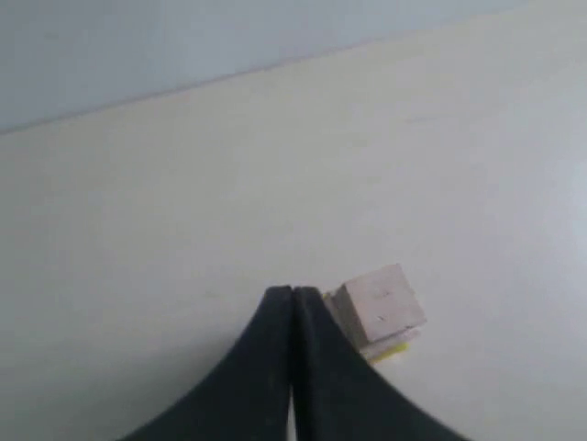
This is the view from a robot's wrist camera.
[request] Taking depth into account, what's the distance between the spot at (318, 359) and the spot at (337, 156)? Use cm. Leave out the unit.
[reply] 50.7
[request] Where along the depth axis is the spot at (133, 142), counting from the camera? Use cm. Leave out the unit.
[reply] 57.2
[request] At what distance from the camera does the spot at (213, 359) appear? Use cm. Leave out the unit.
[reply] 47.4
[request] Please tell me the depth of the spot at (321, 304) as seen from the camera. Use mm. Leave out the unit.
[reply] 103
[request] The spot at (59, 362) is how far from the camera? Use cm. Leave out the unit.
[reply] 46.7
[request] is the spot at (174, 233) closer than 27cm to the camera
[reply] No.
